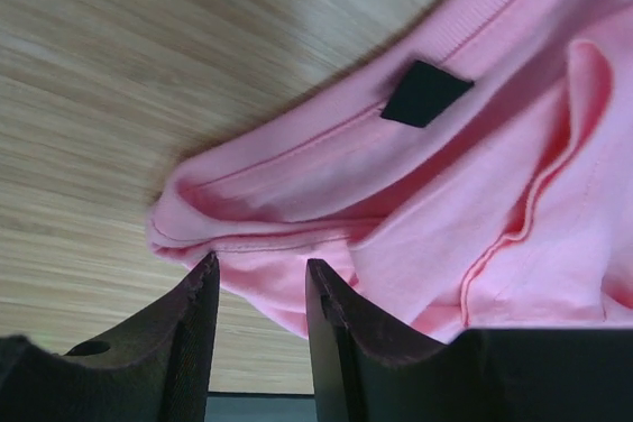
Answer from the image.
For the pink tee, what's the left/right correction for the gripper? right by 6.9 cm
